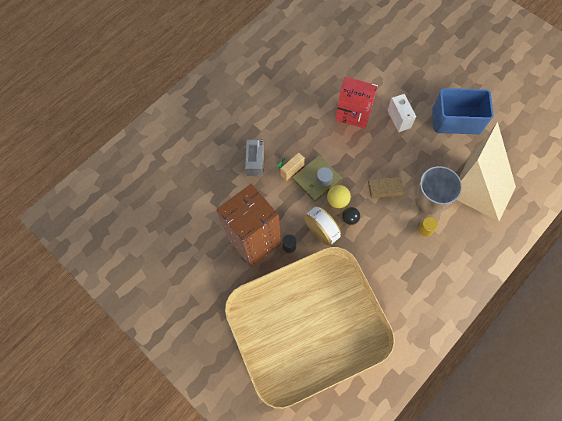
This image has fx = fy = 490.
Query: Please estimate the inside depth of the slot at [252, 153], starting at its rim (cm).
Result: 0.8
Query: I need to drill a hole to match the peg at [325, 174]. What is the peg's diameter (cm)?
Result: 3.6
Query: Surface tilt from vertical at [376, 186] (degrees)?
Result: 90
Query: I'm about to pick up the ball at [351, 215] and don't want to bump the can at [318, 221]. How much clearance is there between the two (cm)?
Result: 3.3
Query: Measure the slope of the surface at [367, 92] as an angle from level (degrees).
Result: 1
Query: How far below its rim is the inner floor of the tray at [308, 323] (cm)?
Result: 5.3
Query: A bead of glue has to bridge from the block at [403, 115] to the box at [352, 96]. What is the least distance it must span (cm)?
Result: 4.7
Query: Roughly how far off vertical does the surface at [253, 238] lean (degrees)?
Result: 1
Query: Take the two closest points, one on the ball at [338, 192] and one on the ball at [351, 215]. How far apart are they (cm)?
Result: 0.6
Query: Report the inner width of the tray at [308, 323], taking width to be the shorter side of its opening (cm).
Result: 24.7
